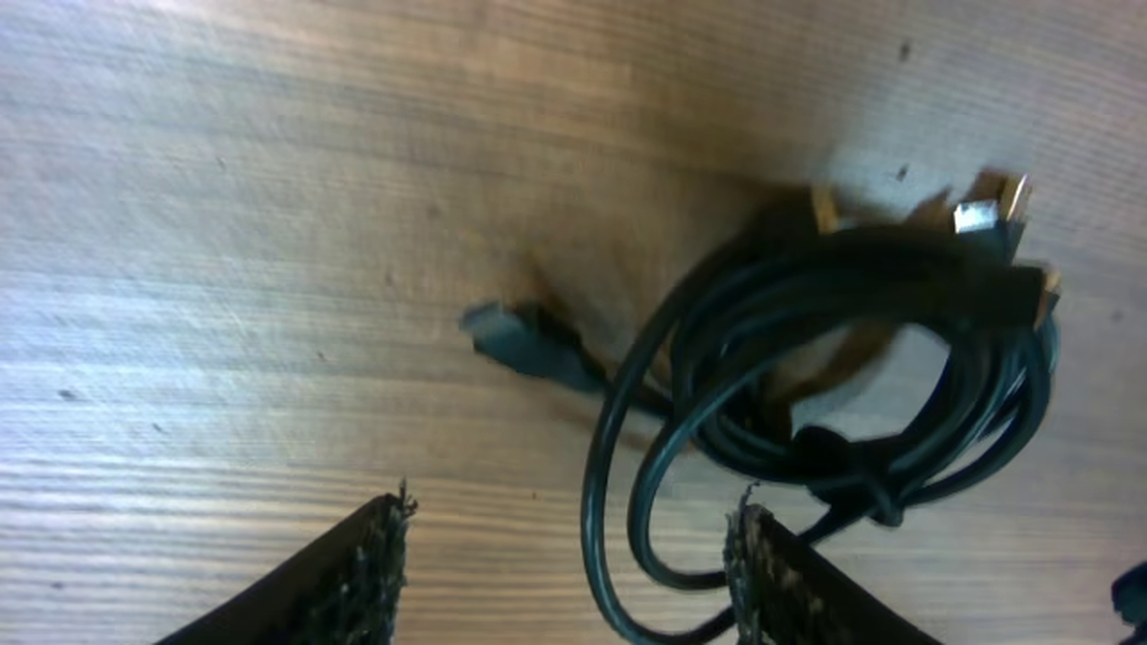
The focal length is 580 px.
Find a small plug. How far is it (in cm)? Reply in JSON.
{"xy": [524, 337], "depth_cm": 16.2}
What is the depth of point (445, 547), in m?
0.21
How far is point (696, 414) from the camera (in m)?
0.16
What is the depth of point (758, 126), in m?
0.16
